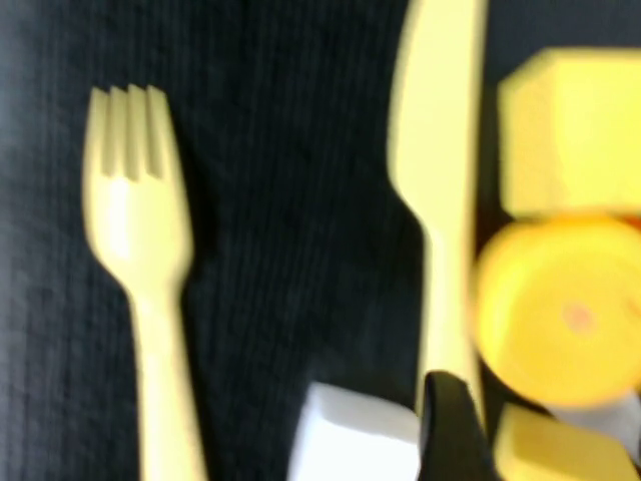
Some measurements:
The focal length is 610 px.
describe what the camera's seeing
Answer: A blurry close-up of a pale yellow fork and knife on a dark surface, with a white block, some yellow blocks and a round orange-yellow object nearby.
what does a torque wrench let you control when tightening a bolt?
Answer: How much torque is applied
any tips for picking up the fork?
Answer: Close the gripper across the narrow handle and lift gently, since the fork lies flat.
Quick one: depth of the knife at (441,150)? Roughly is fine.
Answer: 17 cm
At what distance from the camera does the spot at (561,312) appear? Roughly is fine.
Answer: 16 cm
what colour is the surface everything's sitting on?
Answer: Black or very dark
